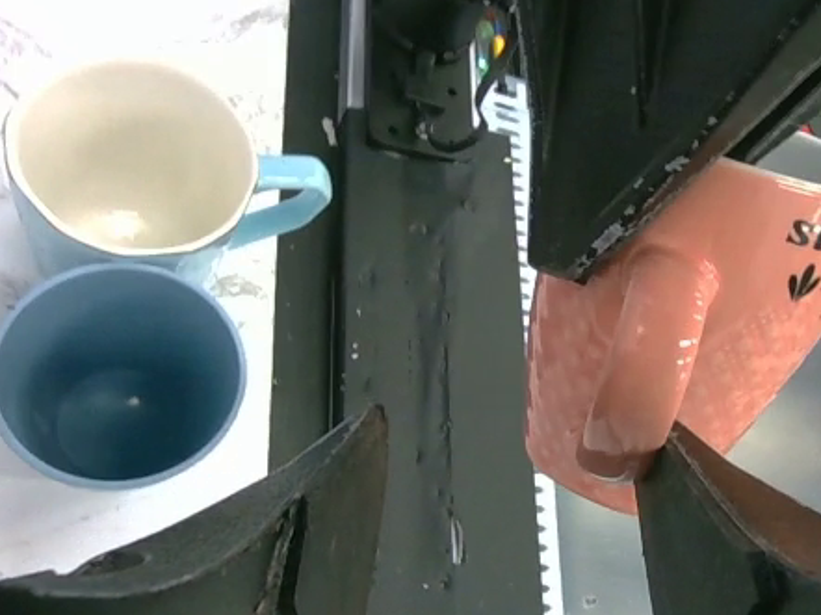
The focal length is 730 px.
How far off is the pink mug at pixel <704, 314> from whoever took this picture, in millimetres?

About 122 mm.

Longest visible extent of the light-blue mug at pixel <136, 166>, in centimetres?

About 11.4 cm.

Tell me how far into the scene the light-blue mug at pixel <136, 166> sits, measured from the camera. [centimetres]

About 32.1 cm.

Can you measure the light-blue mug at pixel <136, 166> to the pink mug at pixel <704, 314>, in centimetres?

About 29.1 cm.

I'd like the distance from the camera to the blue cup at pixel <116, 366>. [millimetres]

About 326 mm.

